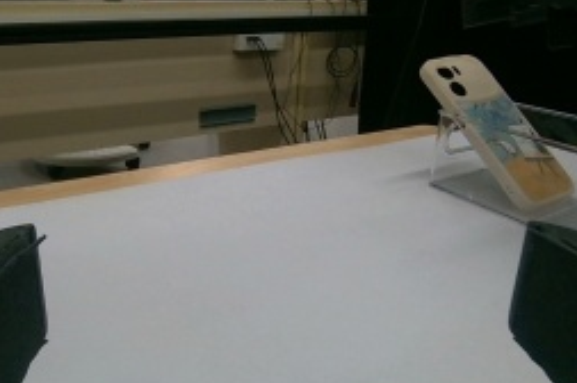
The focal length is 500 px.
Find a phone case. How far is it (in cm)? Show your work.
Location: (527, 172)
Edge pixels: (442, 58), (550, 202)
Apparent size = √((550 - 442)² + (202 - 58)²) = 180 px
Actual size ≈ 16.5 cm
Distance from the camera = focal length · actual size / apparent size = 500 · 16.5 / 180 = 45.8 cm
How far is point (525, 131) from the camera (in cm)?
45.8
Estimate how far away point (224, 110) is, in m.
1.668
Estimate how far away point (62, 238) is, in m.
0.376
